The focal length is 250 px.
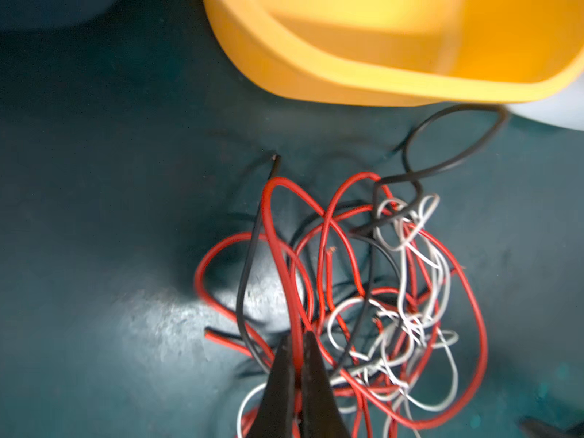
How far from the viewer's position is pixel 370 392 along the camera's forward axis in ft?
0.504

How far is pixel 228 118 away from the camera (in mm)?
119

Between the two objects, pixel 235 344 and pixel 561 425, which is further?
pixel 561 425

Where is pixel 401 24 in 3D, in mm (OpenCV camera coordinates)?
(61, -102, 134)

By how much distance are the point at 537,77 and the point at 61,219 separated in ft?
0.672

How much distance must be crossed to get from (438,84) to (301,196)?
7.6 centimetres

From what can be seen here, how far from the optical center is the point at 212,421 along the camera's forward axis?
142 millimetres

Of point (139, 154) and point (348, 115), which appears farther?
point (348, 115)

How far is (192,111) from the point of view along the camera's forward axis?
11.4 cm

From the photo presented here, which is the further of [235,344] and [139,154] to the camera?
[235,344]

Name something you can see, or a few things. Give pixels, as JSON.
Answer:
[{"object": "red cable", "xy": [272, 242]}]

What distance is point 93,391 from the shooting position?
0.122 m

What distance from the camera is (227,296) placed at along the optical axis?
133 mm

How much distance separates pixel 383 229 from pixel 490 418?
20.8 cm

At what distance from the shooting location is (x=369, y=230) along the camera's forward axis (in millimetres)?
147

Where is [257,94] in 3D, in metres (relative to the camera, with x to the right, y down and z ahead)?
(-0.017, -0.058, 0.121)

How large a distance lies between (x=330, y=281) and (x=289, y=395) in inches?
3.17

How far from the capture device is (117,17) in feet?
0.329
